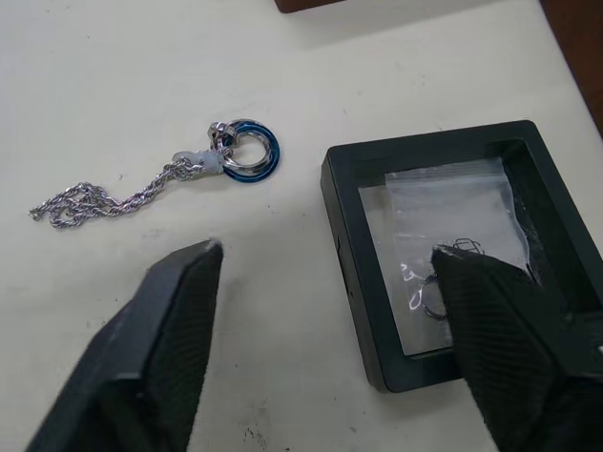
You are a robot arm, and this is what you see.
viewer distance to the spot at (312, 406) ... 10.0 cm
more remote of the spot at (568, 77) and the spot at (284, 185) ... the spot at (568, 77)
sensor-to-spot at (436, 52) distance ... 14.8 cm
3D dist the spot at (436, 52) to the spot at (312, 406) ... 13.8 cm
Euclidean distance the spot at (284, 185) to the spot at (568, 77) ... 12.4 cm
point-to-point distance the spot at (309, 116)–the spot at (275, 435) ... 10.1 cm
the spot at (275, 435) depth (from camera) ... 9.7 cm
